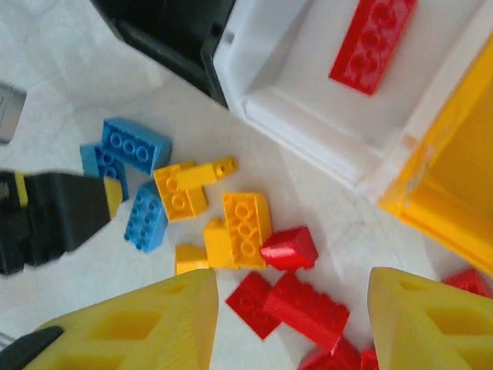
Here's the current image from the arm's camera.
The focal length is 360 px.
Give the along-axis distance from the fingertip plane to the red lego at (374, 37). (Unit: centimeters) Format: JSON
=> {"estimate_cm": 16.5}
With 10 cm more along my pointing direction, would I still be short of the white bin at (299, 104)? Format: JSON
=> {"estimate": true}
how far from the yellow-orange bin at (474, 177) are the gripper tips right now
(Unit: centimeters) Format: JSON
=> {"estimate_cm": 19.0}
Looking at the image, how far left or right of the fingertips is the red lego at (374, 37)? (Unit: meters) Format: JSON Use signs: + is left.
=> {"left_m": -0.053}
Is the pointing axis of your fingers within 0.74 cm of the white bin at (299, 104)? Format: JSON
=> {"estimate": false}
